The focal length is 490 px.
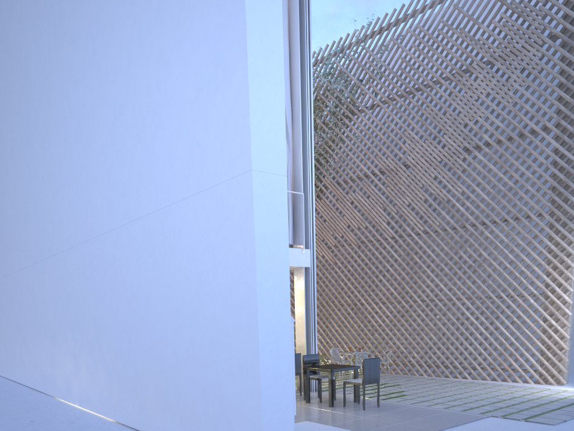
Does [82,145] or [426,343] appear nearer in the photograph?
[82,145]

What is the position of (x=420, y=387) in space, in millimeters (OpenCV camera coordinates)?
(1379, 1660, 4829)

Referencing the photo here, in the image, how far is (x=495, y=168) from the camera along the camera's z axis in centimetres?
565

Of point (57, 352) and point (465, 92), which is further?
point (465, 92)

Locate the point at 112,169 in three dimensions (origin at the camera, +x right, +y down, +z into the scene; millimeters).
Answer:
(-1142, -274, 3574)

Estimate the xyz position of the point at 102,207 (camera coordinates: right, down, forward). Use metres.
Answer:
(-1.29, -0.05, 3.73)

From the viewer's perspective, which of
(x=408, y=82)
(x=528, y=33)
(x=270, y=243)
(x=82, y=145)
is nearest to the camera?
(x=270, y=243)

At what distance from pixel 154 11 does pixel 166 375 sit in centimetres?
189

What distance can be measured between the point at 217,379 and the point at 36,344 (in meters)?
3.86

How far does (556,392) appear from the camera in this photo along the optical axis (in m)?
4.30

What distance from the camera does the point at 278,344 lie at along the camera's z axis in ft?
7.40

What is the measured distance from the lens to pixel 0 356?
7.15 m

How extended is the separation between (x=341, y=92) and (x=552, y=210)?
10.6ft

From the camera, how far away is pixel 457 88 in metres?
7.50

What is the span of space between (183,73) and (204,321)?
1189mm

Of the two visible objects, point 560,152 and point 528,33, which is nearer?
point 560,152

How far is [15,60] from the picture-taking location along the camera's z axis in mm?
5436

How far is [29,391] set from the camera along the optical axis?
5.49m

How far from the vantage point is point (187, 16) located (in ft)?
9.27

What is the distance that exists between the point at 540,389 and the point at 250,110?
3.84 meters

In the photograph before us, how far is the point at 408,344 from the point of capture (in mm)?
5984

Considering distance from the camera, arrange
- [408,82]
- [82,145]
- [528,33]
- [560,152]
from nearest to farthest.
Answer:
[82,145] → [560,152] → [528,33] → [408,82]

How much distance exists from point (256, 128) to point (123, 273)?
5.26ft
